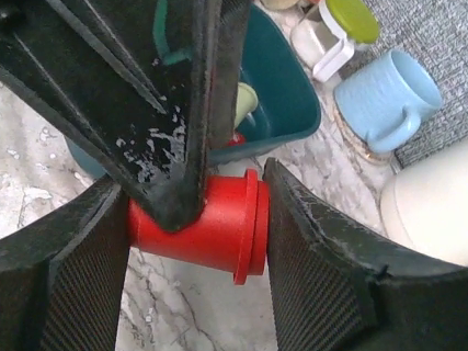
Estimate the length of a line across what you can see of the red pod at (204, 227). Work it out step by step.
True span ~ 4.1 cm
Edge pixels: (129, 227), (267, 227)
Apparent span = 267 - 129 = 138 px
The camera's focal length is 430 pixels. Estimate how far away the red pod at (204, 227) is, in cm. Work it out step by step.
Distance from the camera = focal length * true span / apparent span = 430 * 4.1 / 138 = 12.8 cm
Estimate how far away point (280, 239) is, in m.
0.11
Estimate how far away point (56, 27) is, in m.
0.11
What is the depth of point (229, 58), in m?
0.18
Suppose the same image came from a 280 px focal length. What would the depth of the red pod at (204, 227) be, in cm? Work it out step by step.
Distance from the camera = focal length * true span / apparent span = 280 * 4.1 / 138 = 8.3 cm
